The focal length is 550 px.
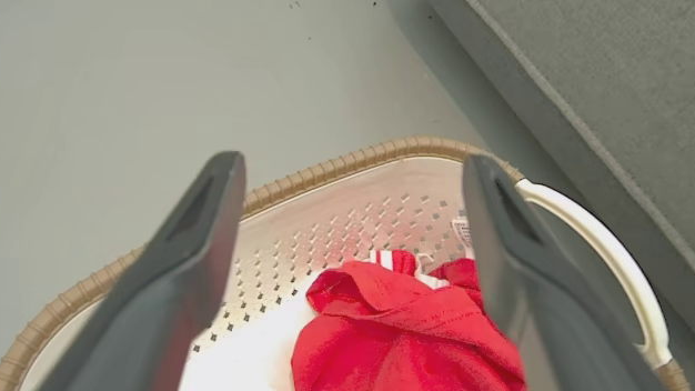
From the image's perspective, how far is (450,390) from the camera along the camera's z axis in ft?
1.017

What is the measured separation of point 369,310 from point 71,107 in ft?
1.042

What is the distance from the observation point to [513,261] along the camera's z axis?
0.082 m

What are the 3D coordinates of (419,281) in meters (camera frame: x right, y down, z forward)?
(0.043, 0.051, 0.334)

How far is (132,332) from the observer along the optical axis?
7.0 cm

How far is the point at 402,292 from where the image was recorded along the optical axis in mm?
318

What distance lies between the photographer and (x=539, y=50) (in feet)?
1.291

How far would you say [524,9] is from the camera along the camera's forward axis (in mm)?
388

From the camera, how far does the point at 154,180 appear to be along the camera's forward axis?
0.438 m

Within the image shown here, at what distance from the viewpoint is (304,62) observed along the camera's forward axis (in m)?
0.521

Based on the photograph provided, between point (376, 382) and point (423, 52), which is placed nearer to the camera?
point (376, 382)

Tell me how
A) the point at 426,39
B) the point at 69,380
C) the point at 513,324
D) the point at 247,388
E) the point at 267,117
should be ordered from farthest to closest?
the point at 426,39 > the point at 267,117 > the point at 247,388 > the point at 513,324 > the point at 69,380

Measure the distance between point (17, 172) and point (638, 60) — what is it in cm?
45.5

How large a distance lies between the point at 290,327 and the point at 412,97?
25.5 cm

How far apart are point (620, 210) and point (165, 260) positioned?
0.389 m

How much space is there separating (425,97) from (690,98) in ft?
0.827

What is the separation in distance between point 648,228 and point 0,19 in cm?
57.5

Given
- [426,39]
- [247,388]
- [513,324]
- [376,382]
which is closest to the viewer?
[513,324]

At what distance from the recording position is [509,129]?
52.3 centimetres

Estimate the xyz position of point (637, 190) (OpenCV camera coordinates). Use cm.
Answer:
(19.5, -0.4, 36.8)

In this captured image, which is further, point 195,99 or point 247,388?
point 195,99

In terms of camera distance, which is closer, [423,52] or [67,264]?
[67,264]

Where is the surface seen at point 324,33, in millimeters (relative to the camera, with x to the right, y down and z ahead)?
(-23, -166, 543)
